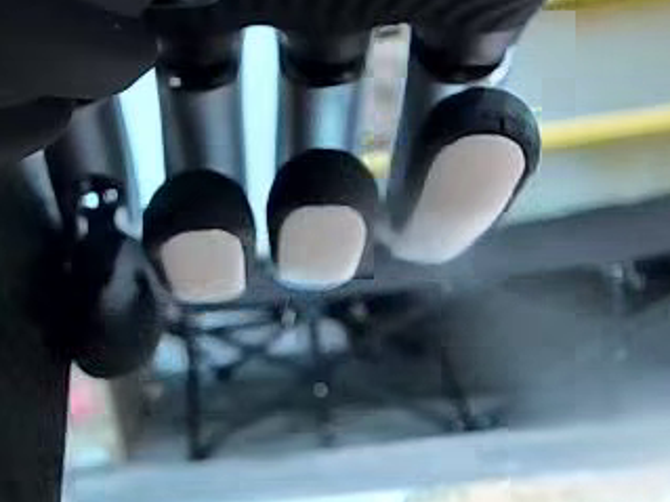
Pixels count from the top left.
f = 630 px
Question: Would you say the spot at <13, 433> is behind the spot at <280, 110>, depth-wise, from the camera's view? Yes or no?
Answer: No.

Question: From this vantage point, how far off is the spot at <26, 299>?
Answer: 9.5cm.

Question: I'd like the distance from the camera to the spot at <332, 89>.
Answer: 11.0cm.

